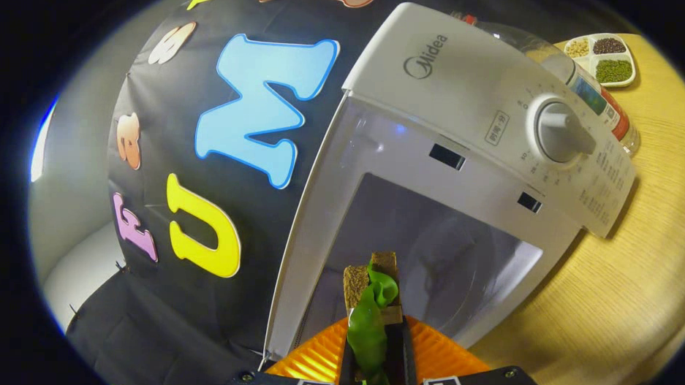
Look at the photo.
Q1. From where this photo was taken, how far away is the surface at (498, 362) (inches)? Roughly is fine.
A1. 6 inches

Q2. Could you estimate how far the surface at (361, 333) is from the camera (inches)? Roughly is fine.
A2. 4 inches

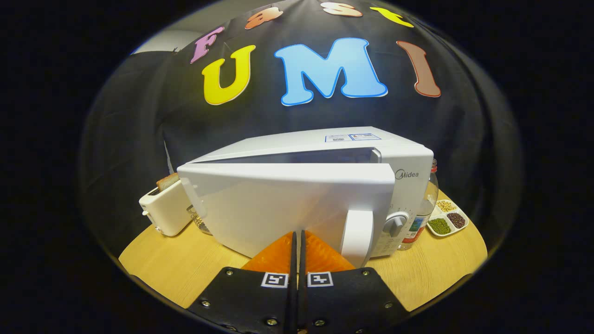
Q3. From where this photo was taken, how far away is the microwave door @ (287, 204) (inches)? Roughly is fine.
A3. 5 inches

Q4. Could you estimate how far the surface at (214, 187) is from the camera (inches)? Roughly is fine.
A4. 7 inches

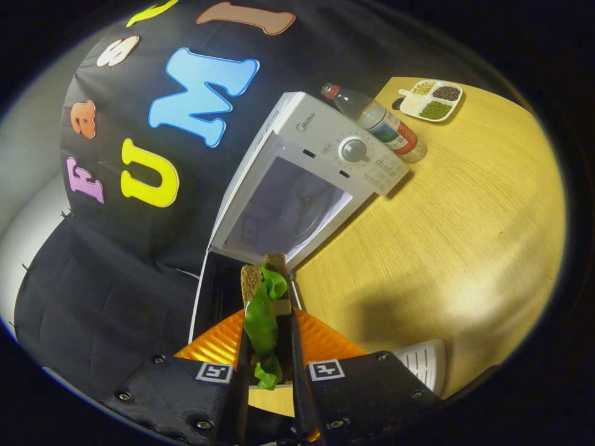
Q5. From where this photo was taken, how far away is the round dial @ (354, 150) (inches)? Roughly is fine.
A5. 10 inches

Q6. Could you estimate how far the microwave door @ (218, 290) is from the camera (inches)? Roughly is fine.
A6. 13 inches

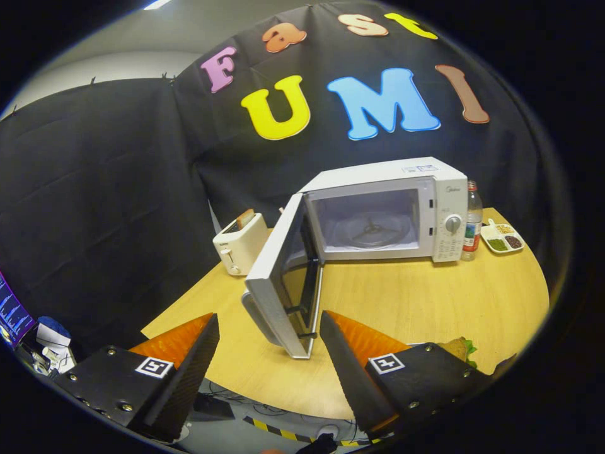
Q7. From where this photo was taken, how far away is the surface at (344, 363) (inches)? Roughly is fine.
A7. 3 inches

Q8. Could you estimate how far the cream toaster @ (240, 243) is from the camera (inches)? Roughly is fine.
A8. 23 inches

